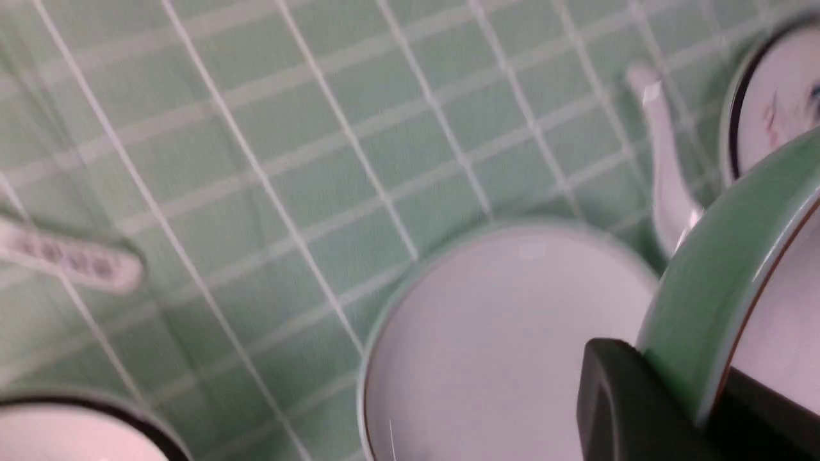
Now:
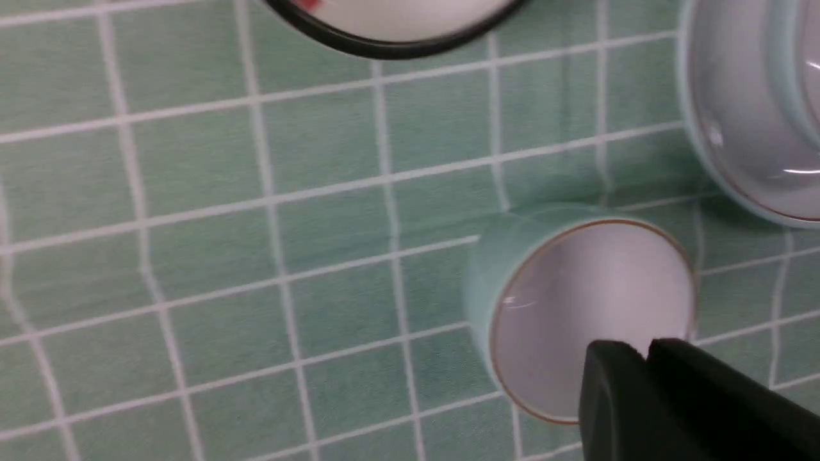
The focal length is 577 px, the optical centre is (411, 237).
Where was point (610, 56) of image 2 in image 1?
out of view
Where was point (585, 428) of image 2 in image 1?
on the gripper
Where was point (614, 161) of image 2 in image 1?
out of view
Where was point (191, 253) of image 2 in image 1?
out of view
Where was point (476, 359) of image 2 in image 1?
out of view
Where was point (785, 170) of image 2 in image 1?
out of view
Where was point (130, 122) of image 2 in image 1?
out of view
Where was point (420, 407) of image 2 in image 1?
out of view
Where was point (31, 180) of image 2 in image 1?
out of view
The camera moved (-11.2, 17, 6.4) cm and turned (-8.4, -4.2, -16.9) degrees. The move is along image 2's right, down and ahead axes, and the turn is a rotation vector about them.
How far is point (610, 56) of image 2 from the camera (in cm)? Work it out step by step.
In image 1: out of view, so can't triangulate
Depth ≈ 25.0 cm
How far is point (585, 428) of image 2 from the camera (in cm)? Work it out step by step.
In image 1: it moves with the camera, so can't triangulate
Depth ≈ 11.3 cm
